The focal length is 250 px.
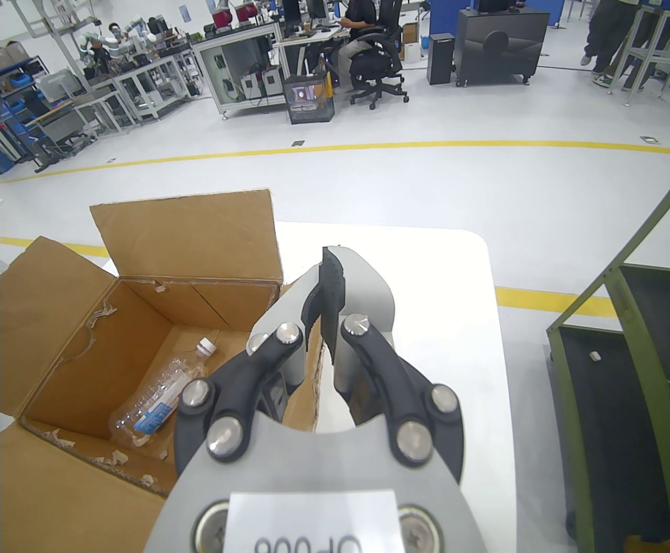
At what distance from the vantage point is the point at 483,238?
4.374 ft

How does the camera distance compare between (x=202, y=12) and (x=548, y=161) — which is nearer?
(x=548, y=161)

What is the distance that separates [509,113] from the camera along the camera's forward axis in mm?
2188

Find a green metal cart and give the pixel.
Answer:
[602,366]

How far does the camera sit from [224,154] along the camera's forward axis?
2609 millimetres

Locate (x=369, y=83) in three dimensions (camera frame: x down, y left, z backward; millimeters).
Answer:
(-2157, -558, -2794)

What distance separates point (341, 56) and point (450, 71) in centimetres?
132.9

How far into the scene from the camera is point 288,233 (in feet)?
2.15

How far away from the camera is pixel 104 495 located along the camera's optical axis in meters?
0.20

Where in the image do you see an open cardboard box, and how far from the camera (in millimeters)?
(183,236), 345 millimeters

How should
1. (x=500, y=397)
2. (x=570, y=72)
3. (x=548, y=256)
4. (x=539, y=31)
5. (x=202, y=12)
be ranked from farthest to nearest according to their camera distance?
(x=202, y=12) → (x=570, y=72) → (x=539, y=31) → (x=548, y=256) → (x=500, y=397)

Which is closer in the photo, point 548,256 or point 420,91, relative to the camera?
point 548,256

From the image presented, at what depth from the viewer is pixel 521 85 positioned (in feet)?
8.50

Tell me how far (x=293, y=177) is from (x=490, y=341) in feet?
6.36

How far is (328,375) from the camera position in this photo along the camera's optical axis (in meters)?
0.41

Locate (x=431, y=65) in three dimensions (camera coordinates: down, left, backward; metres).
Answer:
(-2.462, -1.339, -2.834)

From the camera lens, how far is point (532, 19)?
2185 mm

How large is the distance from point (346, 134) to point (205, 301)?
8.050 ft

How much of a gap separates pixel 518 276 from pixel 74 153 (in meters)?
6.15
